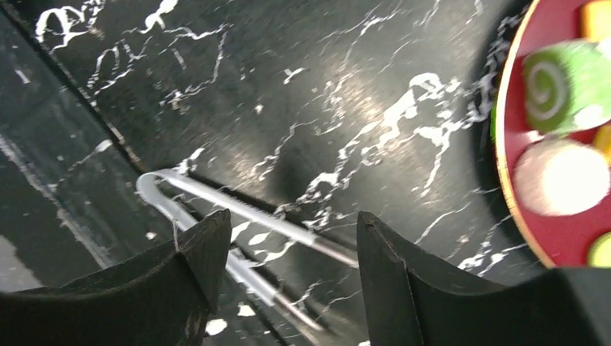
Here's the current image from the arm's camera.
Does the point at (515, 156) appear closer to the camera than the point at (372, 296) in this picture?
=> No
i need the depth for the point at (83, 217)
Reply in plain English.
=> It's 0.275 metres away.
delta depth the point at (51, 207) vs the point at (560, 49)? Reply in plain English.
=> 0.051 metres.
